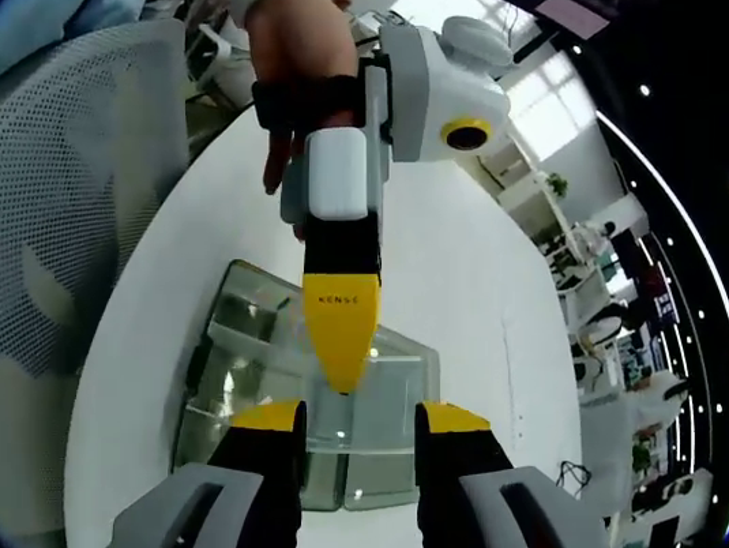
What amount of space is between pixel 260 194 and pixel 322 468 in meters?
0.266

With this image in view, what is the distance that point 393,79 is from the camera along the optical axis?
10.0cm

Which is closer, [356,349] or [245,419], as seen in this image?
[245,419]

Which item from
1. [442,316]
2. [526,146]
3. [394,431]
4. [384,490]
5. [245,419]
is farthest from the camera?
[526,146]

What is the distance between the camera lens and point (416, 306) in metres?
0.367

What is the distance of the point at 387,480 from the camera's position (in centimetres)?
20.2

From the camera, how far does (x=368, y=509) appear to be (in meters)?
0.169

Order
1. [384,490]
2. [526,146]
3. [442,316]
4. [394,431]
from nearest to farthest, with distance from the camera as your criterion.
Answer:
[384,490] → [394,431] → [442,316] → [526,146]

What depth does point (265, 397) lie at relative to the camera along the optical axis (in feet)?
0.659

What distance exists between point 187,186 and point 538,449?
71.8 centimetres

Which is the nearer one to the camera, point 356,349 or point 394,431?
point 356,349

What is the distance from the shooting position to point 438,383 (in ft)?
0.934

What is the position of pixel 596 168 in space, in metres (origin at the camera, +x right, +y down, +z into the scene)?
(4.313, -1.968, 3.815)

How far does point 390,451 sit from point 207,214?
0.271 metres

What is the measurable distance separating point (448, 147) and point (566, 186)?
4.517 m

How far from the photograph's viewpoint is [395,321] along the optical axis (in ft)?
1.085

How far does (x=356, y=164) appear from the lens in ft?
0.314

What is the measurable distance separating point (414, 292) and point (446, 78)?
0.299 m

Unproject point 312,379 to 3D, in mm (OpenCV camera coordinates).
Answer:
(-44, 90, 233)

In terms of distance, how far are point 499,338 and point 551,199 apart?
3489mm

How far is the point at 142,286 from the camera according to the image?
17.4 cm

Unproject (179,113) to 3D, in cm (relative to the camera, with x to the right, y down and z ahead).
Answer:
(-16.9, -14.7, 19.4)

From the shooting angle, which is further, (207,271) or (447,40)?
(207,271)
